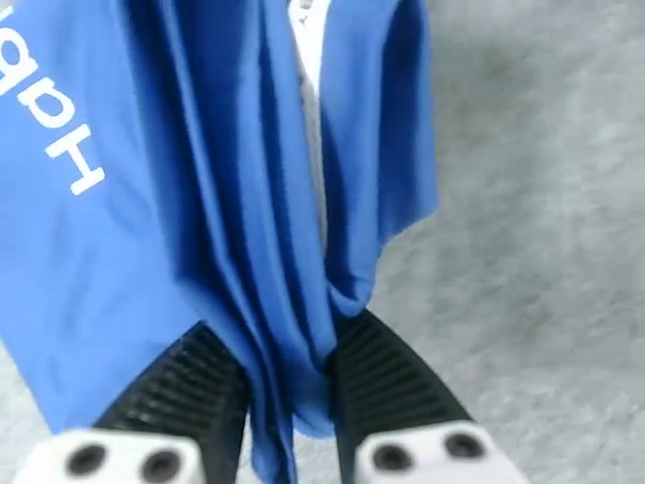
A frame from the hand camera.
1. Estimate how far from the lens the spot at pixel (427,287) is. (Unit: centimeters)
The spot at pixel (427,287) sits 17.8 centimeters from the camera.
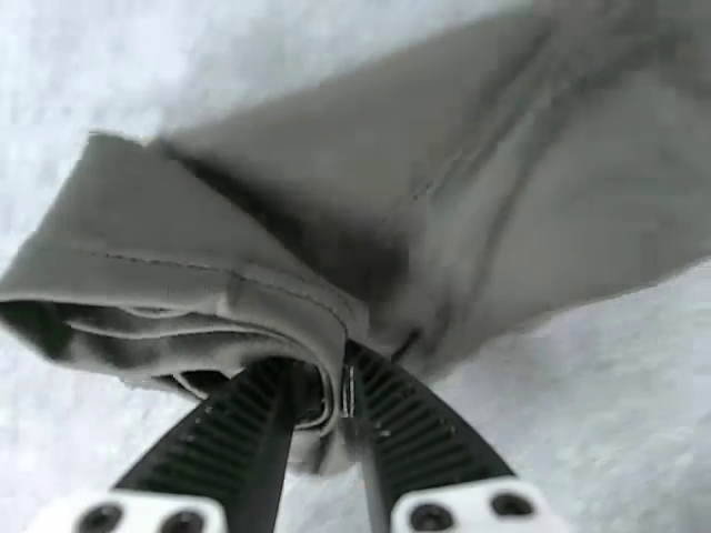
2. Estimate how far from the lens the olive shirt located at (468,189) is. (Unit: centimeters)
The olive shirt located at (468,189) sits 19.0 centimeters from the camera.
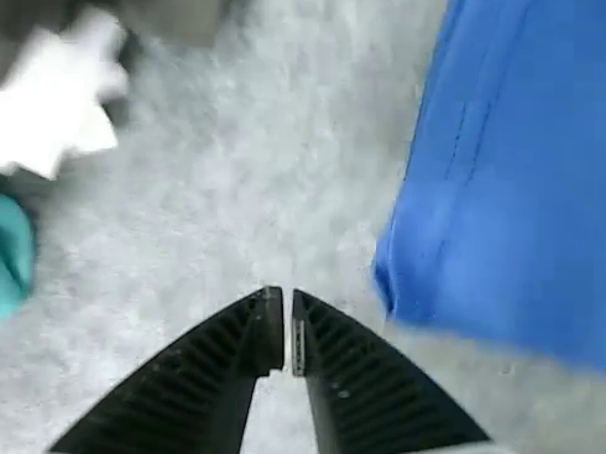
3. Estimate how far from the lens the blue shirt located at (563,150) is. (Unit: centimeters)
The blue shirt located at (563,150) sits 17.0 centimeters from the camera.
